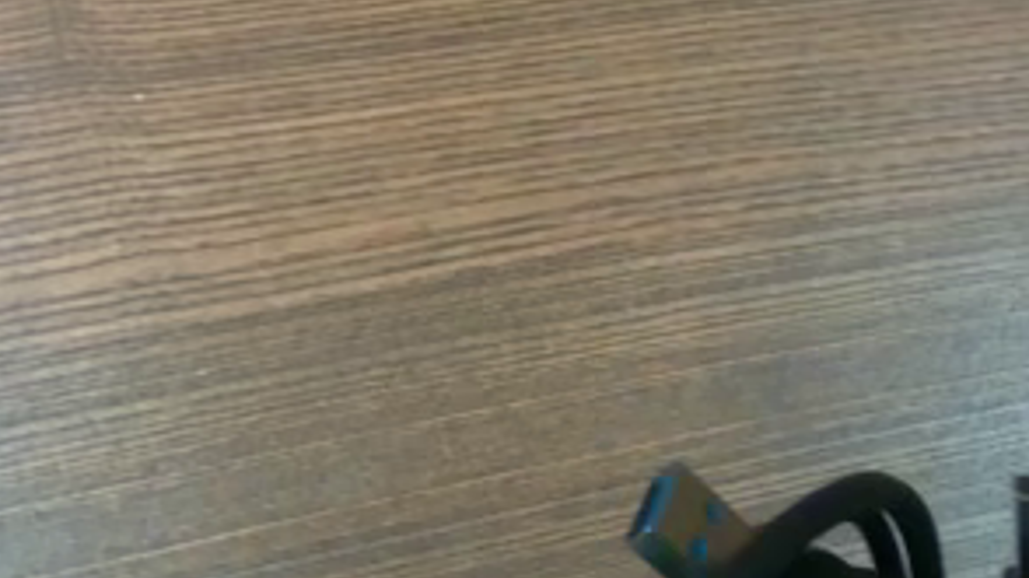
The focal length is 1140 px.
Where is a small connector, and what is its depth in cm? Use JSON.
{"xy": [684, 534], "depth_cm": 12.1}
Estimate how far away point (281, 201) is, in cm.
24.6
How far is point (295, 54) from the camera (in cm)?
24.9
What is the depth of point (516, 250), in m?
0.257
